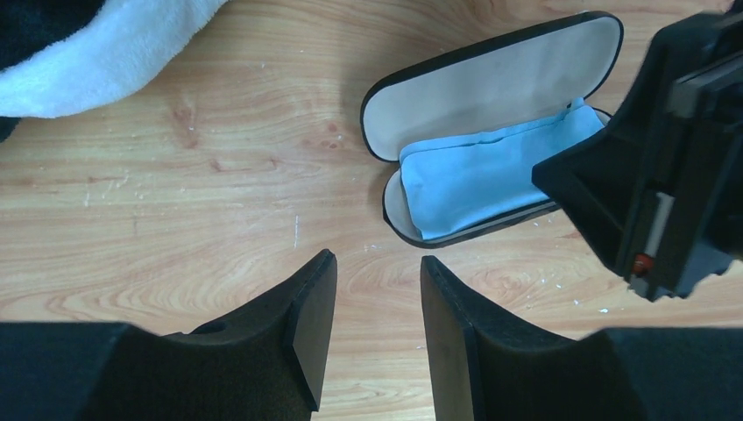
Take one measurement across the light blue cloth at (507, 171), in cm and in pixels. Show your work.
True span ≈ 5.2 cm
Edge pixels: (496, 130), (517, 207)
Span in the image = √((517 − 496)² + (207 − 130)²) = 80 px
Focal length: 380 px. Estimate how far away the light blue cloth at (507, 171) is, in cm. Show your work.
Distance = focal length × true span ÷ span in the image = 380 × 5.2 ÷ 80 = 24.7 cm
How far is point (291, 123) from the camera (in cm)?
24.1
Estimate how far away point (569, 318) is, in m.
0.294
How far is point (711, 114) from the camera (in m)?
0.104
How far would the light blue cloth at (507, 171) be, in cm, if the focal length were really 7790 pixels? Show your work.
Distance = focal length × true span ÷ span in the image = 7790 × 5.2 ÷ 80 = 506.4 cm
